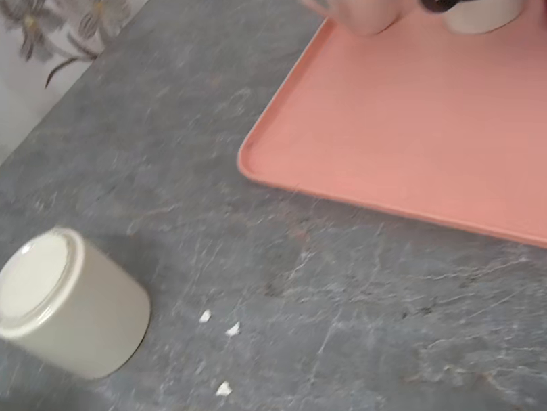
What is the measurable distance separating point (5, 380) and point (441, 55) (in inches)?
18.02

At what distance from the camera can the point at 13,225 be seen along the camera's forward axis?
1.773ft

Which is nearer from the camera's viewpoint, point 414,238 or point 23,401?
point 414,238

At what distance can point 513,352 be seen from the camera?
0.239m

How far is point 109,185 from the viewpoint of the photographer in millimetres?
505

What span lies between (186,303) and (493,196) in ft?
0.766

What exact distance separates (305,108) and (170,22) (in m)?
0.346

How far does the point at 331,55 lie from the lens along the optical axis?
467mm

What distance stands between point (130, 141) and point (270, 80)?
17.5 cm

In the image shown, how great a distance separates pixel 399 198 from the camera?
0.330m

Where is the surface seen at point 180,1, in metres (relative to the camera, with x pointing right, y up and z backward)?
(-0.135, 0.275, -0.716)

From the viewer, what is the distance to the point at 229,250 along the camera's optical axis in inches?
14.64

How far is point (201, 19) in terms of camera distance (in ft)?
2.146

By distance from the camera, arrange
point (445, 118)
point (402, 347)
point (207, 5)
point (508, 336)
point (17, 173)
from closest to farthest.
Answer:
point (508, 336) → point (402, 347) → point (445, 118) → point (17, 173) → point (207, 5)

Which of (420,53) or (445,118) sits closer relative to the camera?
(445,118)

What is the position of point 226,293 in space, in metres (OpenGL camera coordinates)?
(-0.035, -0.065, -0.347)

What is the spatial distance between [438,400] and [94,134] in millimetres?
500

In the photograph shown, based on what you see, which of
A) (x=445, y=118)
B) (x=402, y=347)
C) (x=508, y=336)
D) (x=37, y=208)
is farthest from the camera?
(x=37, y=208)

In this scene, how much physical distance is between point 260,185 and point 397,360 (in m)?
0.193

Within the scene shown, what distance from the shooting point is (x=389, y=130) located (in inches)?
14.73

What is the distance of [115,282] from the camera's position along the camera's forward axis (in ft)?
1.121

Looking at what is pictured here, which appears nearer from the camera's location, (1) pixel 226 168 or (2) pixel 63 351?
(2) pixel 63 351

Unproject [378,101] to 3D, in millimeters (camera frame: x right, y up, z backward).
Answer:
(90, 79, -399)
